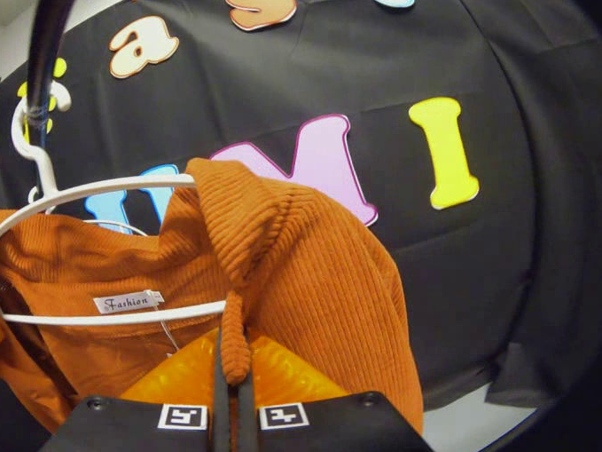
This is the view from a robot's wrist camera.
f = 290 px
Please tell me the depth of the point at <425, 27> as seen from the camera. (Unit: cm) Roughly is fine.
57 cm
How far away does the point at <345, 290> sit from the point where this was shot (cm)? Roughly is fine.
13 cm
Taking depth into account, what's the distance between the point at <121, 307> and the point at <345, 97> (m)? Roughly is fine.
0.64 m
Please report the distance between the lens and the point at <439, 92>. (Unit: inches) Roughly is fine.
23 in
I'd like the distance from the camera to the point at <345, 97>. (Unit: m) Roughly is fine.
0.59 m
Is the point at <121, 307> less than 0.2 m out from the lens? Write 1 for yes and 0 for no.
1
